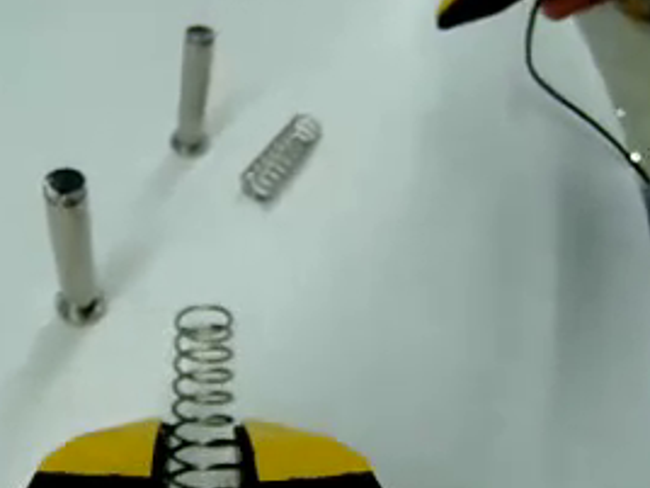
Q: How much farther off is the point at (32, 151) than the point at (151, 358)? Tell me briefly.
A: Something like 1.5 inches.
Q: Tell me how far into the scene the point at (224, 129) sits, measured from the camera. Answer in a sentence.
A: It's 9.3 inches away.
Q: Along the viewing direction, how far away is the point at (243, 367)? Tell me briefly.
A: Roughly 6.4 inches from the viewpoint.
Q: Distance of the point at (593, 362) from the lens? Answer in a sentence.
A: It's about 8.1 inches away.
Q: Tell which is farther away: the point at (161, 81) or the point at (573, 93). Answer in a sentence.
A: The more distant is the point at (573, 93).
